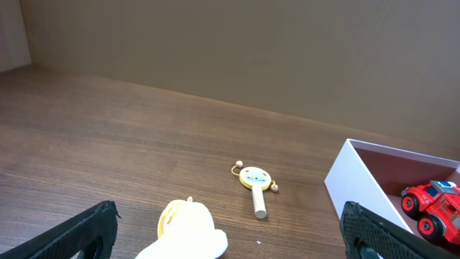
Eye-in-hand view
> Would a 90 mm advance of the TCP along its approach vector fall short of the wheel located at (410, 201)?
Yes.
> Along the approach axis, how far is the red toy fire truck located at (430, 201) ahead of the jaws?
Roughly 187 mm.
> Which direction, left or right, aligns the end effector with the red toy fire truck located at (430, 201)?
Right.
> how much to nudge the hand left or right for the wheel located at (410, 201)
286 mm right.
